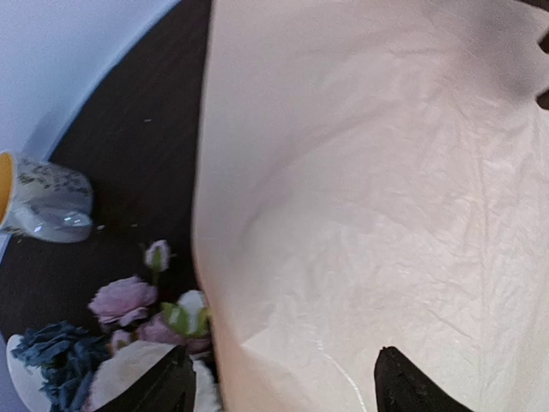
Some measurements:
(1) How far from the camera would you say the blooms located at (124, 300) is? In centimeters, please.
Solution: approximately 22.5 centimeters
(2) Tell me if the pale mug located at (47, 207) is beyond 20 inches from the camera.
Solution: nope
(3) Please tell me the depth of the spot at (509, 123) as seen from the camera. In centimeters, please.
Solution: approximately 22.9 centimeters
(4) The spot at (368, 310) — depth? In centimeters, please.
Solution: approximately 23.8 centimeters
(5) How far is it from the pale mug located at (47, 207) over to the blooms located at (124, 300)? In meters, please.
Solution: approximately 0.120 meters
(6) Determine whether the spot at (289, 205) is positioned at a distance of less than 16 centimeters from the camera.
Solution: nope
